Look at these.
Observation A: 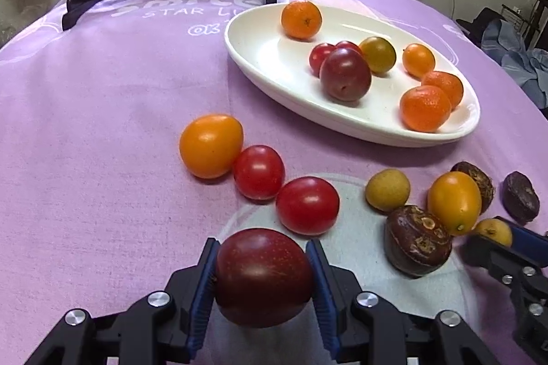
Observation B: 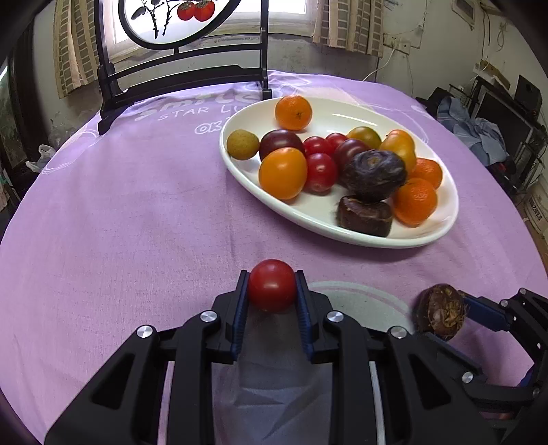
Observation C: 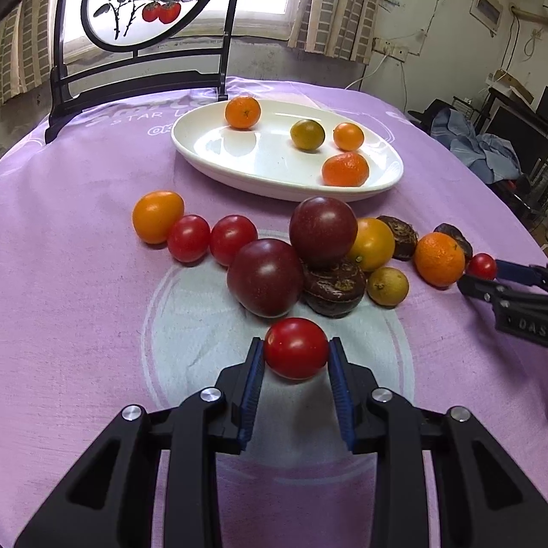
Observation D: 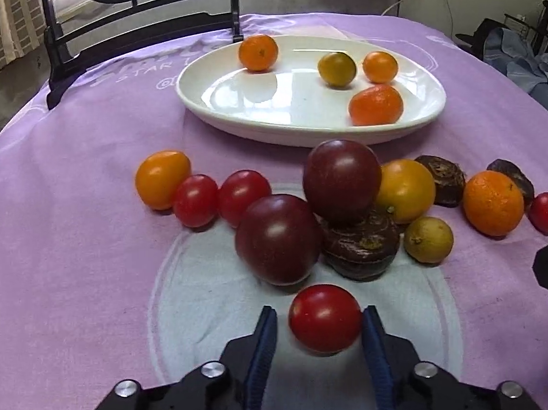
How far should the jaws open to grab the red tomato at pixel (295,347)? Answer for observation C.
The breadth of the red tomato at pixel (295,347) is about 28mm.

